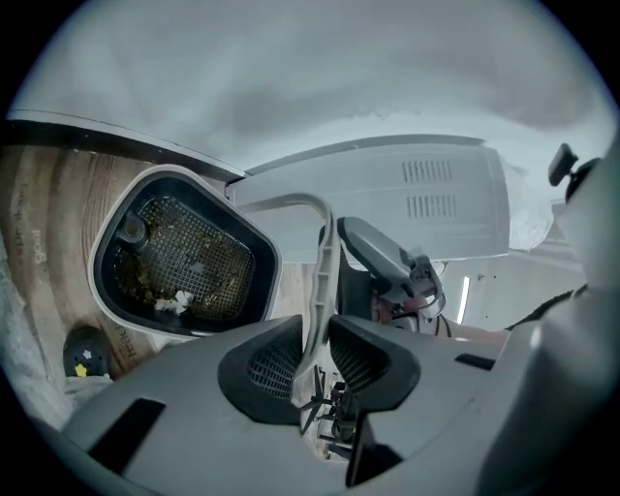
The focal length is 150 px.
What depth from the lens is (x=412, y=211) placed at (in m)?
0.268

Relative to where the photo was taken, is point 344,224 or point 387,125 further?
point 387,125

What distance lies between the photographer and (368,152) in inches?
11.10

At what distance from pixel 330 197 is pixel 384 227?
137 mm

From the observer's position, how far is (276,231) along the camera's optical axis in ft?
1.265

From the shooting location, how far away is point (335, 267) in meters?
0.109

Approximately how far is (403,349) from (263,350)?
66 millimetres

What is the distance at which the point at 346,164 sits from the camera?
11.92 inches

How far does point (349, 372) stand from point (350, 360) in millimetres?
10

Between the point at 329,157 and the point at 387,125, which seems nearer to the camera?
the point at 387,125

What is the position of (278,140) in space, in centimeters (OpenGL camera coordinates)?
(-7.3, 23.6, -27.7)

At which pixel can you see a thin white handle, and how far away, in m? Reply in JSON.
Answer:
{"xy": [325, 253], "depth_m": 0.111}

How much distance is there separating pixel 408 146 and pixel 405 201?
12.9 cm

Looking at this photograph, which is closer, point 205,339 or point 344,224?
point 205,339

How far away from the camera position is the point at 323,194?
1.086 feet

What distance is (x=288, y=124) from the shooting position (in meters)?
0.228

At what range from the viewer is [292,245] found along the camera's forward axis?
0.377m

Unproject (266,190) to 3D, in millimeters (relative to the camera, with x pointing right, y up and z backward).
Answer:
(-124, 158, -381)
